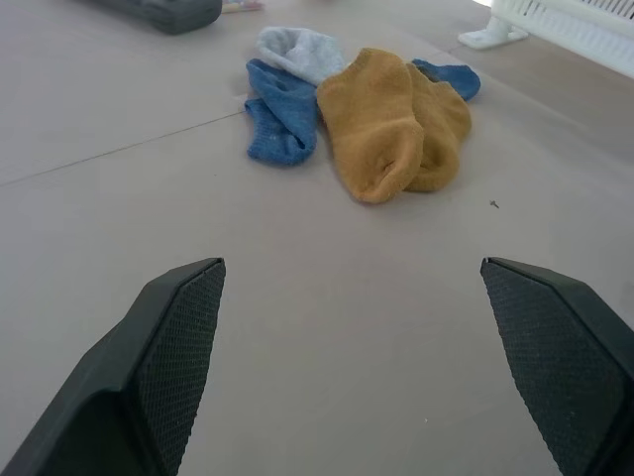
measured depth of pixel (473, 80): 454 mm
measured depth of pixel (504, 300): 92 mm
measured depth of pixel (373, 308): 222 mm
